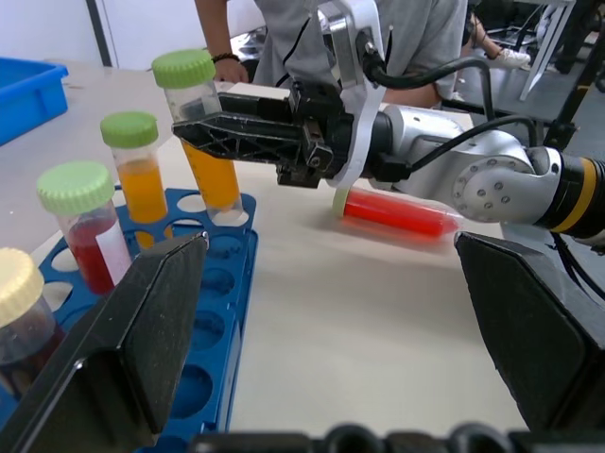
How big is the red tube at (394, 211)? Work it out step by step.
Physical span ≈ 10.2 cm
Edge pixels: (346, 200), (457, 227)
Span in pixels = √((457 − 346)² + (227 − 200)²) = 114 px
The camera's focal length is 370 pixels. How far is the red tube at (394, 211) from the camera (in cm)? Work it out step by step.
Distance = focal length × physical span ÷ span in pixels = 370 × 10.2 ÷ 114 = 33.1 cm
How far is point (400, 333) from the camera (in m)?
0.264
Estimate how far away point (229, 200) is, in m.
0.270
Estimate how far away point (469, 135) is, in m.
0.240
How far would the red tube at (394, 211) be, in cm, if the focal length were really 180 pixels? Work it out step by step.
Distance = focal length × physical span ÷ span in pixels = 180 × 10.2 ÷ 114 = 16.1 cm
